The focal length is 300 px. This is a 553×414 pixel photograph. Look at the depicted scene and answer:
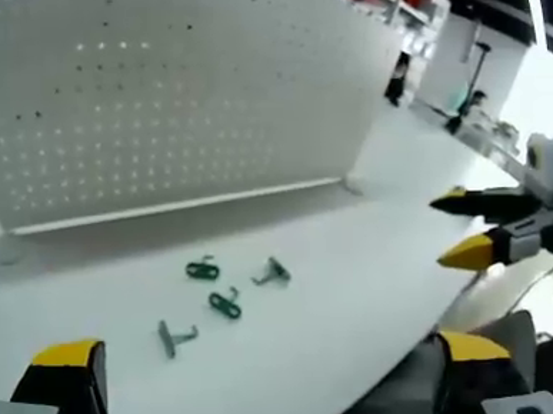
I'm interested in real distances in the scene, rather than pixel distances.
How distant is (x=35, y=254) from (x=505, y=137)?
4170 millimetres

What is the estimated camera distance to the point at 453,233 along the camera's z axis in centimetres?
67.7

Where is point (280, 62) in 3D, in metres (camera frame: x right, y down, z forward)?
(0.008, -0.215, 0.416)

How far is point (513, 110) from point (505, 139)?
1529mm

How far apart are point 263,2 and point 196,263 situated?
1.165 feet

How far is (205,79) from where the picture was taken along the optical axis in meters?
0.368

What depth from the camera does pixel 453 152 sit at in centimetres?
138.5

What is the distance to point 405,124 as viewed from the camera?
148.1cm

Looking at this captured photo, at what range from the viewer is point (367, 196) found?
0.697 meters

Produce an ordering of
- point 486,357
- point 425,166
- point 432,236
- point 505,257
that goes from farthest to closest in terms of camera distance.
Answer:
point 425,166 → point 432,236 → point 505,257 → point 486,357

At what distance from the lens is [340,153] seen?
65.2 cm

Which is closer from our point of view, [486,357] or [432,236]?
[486,357]

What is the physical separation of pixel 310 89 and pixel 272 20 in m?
0.149

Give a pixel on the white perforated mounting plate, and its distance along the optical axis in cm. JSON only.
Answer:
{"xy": [162, 79], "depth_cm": 33.4}

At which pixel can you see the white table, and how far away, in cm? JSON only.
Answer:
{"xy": [376, 236], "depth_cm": 57.2}

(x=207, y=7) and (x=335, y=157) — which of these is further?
(x=335, y=157)

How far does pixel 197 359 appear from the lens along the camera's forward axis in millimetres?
293

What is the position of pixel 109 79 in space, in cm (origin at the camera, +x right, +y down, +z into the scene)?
(-19.4, -14.8, 29.2)

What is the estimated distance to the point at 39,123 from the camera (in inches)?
10.51
